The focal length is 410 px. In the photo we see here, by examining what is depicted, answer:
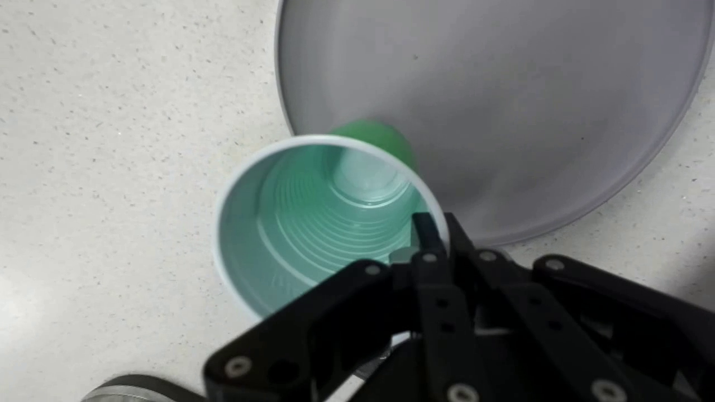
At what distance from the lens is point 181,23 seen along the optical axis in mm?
260

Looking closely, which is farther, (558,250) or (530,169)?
(558,250)

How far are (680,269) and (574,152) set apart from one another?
0.472 ft

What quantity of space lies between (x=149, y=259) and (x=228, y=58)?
18.6 cm

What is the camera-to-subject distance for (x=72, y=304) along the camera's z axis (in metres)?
0.373

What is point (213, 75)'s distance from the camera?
0.900ft

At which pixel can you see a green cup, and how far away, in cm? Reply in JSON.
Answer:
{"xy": [335, 223], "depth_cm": 22.6}

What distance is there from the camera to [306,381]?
3.48 inches

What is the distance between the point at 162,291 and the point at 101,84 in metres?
0.178

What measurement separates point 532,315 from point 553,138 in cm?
21.8

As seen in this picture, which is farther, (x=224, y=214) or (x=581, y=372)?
(x=224, y=214)

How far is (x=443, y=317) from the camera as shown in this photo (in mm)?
94

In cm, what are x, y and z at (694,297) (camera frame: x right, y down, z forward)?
(27.4, 7.9, 33.6)

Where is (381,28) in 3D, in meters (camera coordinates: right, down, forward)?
(0.013, -0.108, 0.255)

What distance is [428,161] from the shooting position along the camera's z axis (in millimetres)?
291

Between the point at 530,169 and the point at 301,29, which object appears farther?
the point at 530,169

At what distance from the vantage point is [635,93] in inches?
10.35

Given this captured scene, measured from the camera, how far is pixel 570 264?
0.399 ft

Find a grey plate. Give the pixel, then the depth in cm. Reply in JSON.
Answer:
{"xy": [530, 112], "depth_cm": 27.3}
